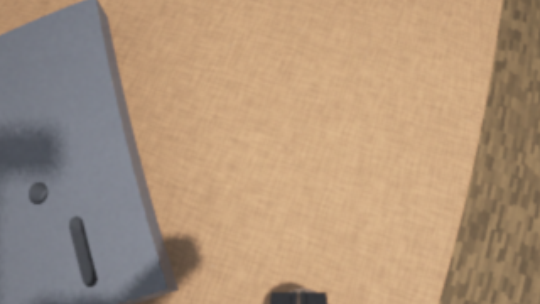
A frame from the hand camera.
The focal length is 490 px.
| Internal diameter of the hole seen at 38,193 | 14mm |
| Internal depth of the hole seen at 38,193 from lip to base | 16mm |
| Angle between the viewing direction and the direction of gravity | 17° |
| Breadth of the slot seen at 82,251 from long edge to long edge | 9mm |
